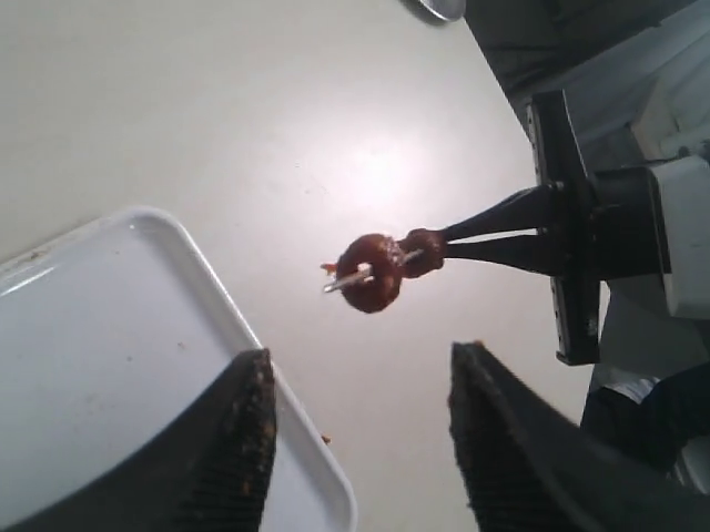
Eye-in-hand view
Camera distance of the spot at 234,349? 35.1 centimeters
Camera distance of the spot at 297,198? 43.8 centimeters
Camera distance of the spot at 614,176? 27.4 centimeters
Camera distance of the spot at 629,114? 162.6 centimeters
